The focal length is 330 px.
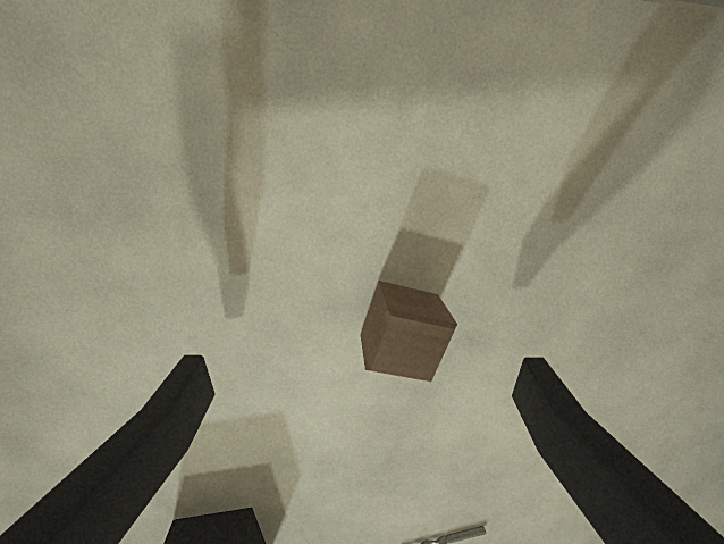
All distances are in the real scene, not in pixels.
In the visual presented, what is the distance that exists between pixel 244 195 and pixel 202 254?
0.03m

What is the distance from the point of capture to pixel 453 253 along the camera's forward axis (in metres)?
0.13

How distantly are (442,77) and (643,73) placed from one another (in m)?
0.07

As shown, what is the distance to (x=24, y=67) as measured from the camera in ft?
0.31

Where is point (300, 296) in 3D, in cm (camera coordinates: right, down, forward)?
(-2.4, 1.0, 13.0)

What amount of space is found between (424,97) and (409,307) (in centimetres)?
6.8

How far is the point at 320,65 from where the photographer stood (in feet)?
0.33

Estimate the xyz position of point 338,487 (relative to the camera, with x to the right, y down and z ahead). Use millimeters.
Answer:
(-12, 113, 175)

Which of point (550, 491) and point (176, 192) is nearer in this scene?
point (176, 192)

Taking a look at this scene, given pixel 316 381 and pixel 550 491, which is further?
pixel 550 491

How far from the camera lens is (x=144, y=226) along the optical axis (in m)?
0.12

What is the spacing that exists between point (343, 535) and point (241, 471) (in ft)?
0.25

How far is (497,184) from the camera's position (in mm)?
119

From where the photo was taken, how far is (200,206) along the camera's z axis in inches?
4.47

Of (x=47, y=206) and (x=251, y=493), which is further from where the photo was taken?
(x=251, y=493)

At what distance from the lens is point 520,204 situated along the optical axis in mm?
123

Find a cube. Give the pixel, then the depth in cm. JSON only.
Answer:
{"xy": [405, 332], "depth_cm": 11.0}

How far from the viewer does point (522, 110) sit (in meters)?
0.11
